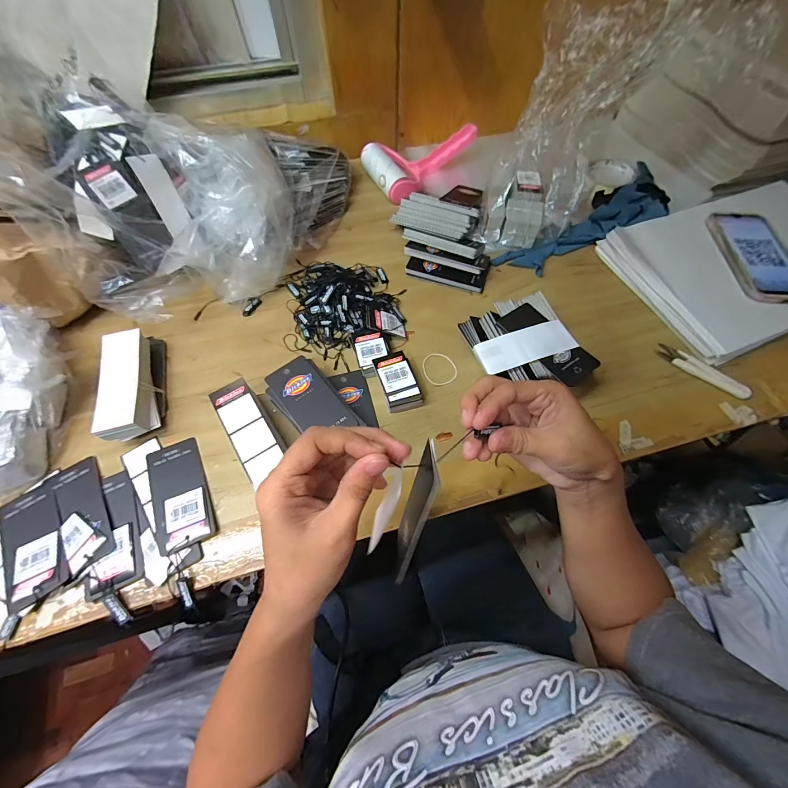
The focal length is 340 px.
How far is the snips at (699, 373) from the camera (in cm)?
40.3
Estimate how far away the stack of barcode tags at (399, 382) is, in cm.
38.6
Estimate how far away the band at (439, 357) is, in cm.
40.8
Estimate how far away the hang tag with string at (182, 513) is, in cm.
32.7
